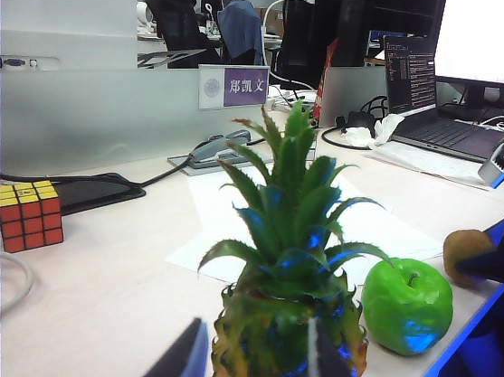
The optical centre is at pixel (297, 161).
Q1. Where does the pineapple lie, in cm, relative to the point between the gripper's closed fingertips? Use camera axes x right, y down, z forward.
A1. 0.5, 4.1, 13.1

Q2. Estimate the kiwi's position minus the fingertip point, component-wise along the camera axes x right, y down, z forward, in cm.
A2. 19.3, 6.4, 35.4

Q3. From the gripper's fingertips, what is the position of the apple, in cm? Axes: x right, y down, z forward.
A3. 9.9, 7.9, 24.0

